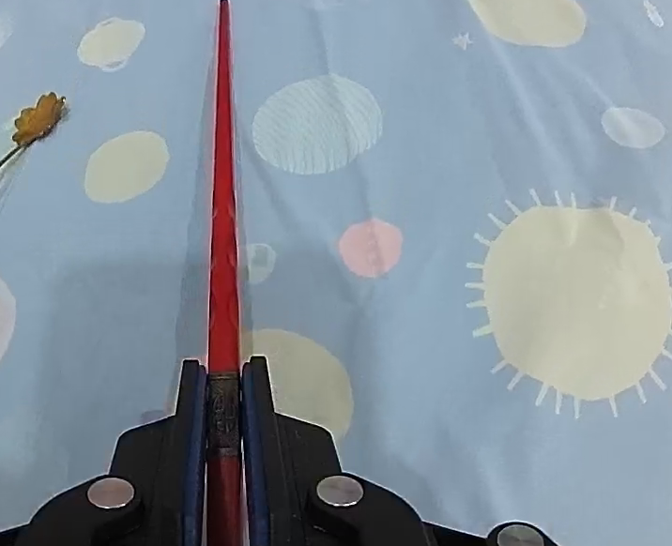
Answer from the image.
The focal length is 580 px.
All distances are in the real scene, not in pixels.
What's the distance between pixel <631, 275> and pixel <10, 112>? Answer: About 26 centimeters, straight-line.
what is distance of pixel <77, 211> to the camera Answer: It's about 19 centimeters away.
How far does the camera sit from pixel <284, 244>? Answer: I'd estimate 17 centimeters.
Find the distance between pixel <631, 275> and the camera. Answer: Roughly 16 centimeters from the viewpoint.
Hey, which is nearer the camera, pixel <22, 445> or pixel <10, 112>? Answer: Pixel <22, 445>.
need distance pixel <284, 244> to pixel <520, 352> Answer: I get 8 centimeters.
Tell me the distance from the camera to pixel <296, 291>. Answer: Depth: 16 centimeters.
How far is pixel <22, 445> away from pixel <77, 211>? Answer: Around 9 centimeters.
